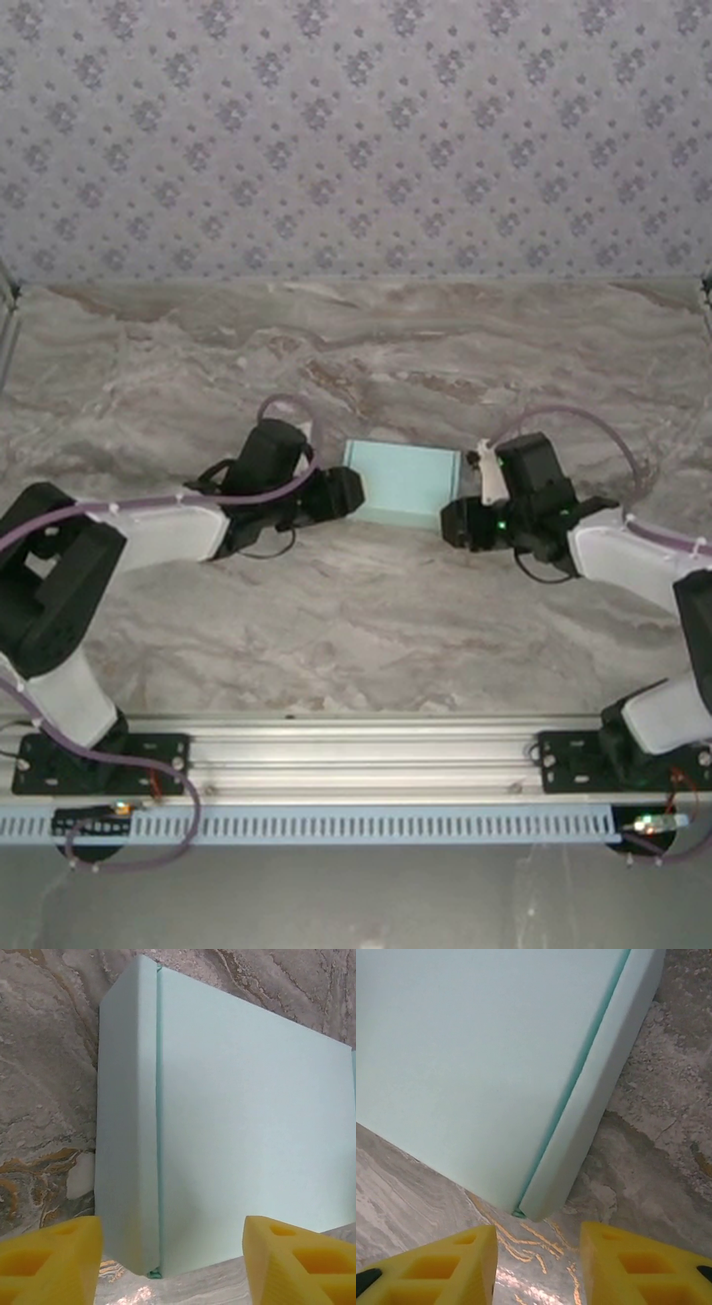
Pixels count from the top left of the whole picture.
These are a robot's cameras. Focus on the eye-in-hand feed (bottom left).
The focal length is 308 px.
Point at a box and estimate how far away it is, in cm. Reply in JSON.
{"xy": [258, 1140], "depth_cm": 12.8}
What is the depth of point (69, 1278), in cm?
6.7
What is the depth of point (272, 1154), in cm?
13.2
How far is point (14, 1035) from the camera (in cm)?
11.3
